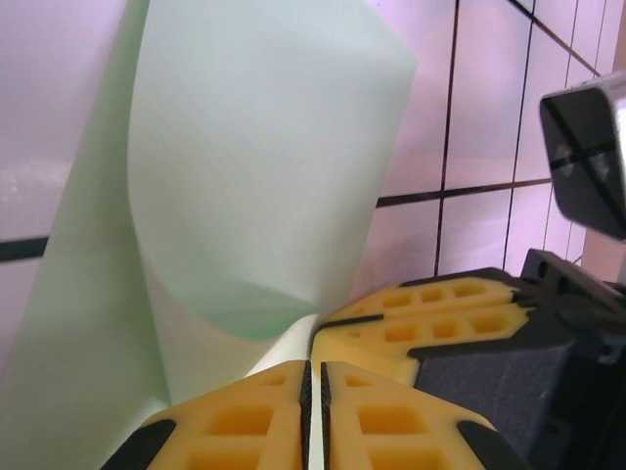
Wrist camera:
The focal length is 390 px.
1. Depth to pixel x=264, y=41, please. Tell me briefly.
It's roughly 0.099m from the lens.
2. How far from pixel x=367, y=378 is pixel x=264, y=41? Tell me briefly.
approx 0.085m
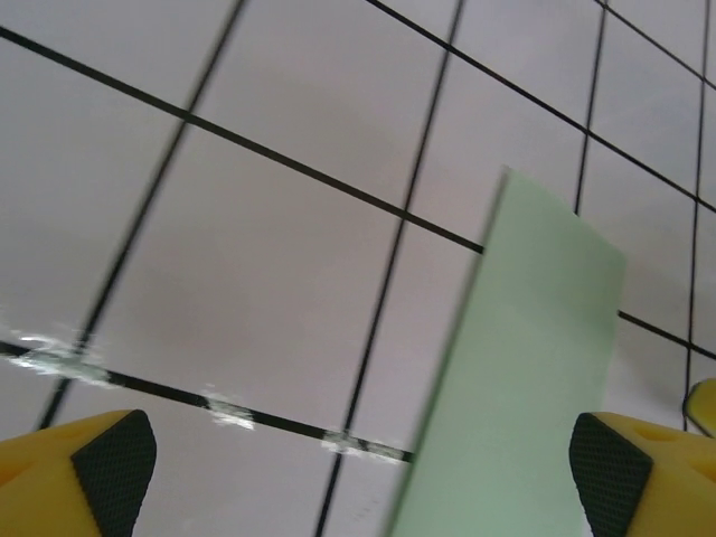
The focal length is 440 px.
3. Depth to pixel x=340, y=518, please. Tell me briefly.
It's roughly 0.168m from the lens.
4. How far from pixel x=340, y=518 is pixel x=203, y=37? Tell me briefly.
approx 0.200m
